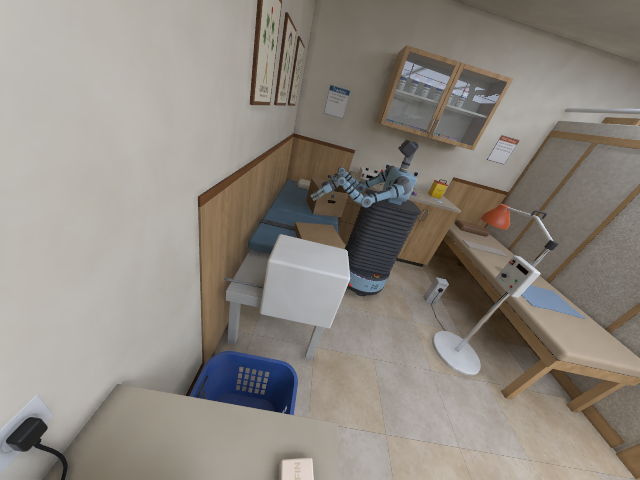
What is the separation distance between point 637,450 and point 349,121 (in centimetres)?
328.3

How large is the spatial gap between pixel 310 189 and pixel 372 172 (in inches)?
30.47

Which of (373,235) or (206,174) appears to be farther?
(373,235)

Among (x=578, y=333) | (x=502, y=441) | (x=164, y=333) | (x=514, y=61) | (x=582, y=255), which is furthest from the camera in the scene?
(x=514, y=61)

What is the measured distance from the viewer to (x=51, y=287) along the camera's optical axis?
1.245ft

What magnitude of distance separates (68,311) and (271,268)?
2.297 feet

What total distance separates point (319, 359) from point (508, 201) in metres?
2.92

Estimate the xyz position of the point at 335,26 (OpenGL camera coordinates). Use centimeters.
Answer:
(14.5, 200.0, -215.6)

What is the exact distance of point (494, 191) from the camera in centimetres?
283.6

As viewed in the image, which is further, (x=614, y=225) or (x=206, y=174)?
(x=614, y=225)

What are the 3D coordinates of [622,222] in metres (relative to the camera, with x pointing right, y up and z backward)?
(2.302, 0.133, -1.751)

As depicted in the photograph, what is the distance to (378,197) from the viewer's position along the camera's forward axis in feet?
5.40

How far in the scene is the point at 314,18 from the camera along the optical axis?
7.008ft

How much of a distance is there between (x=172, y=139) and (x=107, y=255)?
31.7cm

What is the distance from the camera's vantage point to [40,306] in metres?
0.37

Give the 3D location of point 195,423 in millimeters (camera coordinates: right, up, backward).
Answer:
(-309, -456, -572)

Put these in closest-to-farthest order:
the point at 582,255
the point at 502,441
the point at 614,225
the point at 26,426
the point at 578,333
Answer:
the point at 26,426, the point at 502,441, the point at 578,333, the point at 614,225, the point at 582,255

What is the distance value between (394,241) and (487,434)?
136.8 cm

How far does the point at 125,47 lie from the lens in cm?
40.7

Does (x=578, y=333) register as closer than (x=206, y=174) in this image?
No

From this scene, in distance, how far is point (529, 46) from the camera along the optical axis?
2.15 m

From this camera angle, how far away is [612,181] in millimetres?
1869

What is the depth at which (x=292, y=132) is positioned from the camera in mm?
2563
